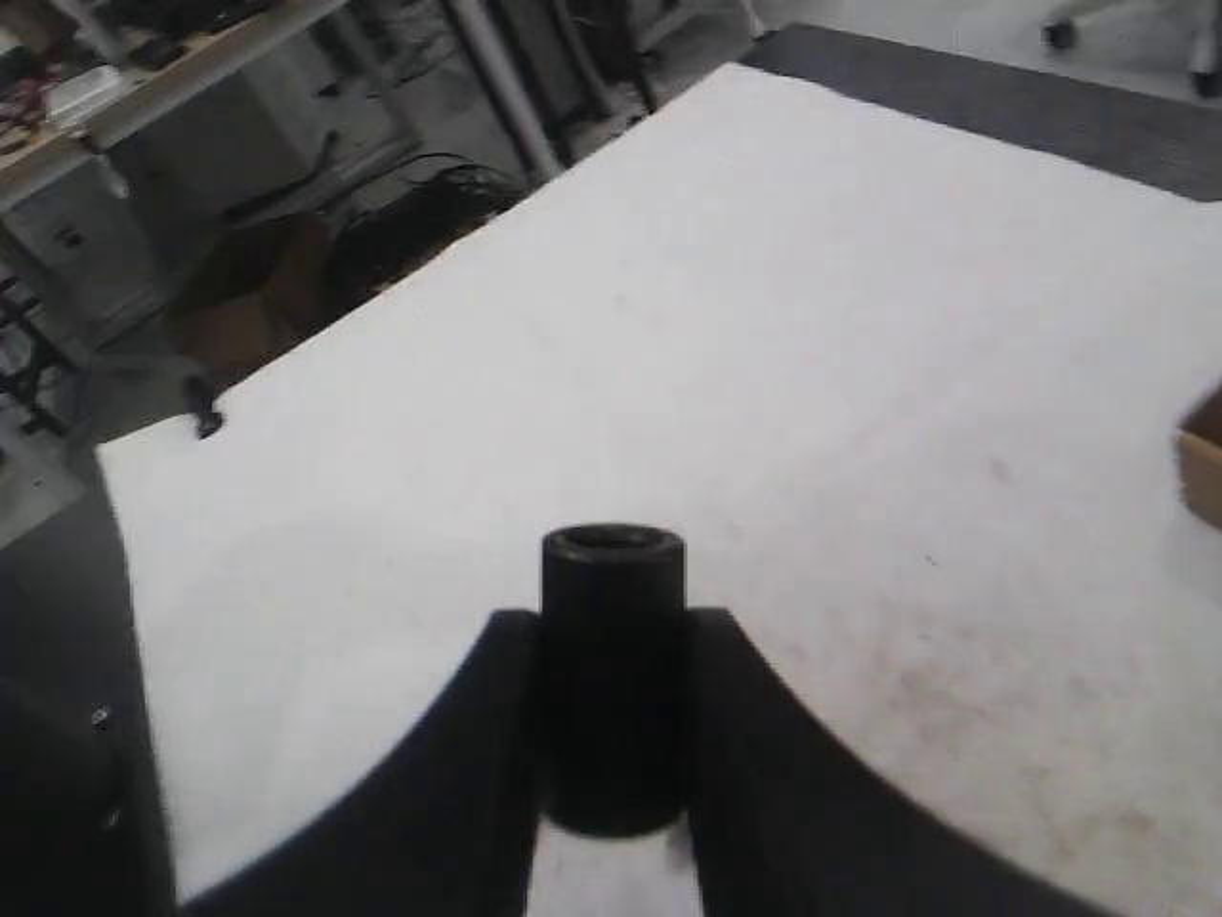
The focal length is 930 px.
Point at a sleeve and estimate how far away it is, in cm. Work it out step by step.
Position in the image: (611, 575)
Endpoints: (612, 524), (612, 837)
Apparent size = 837 − 524 = 313 px
Physical size ≈ 3.5 cm
Depth = focal length × physical size ÷ apparent size = 930 × 3.5 ÷ 313 = 10.4 cm
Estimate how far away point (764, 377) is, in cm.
51.0
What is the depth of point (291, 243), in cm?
214.6
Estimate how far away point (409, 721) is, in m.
0.438
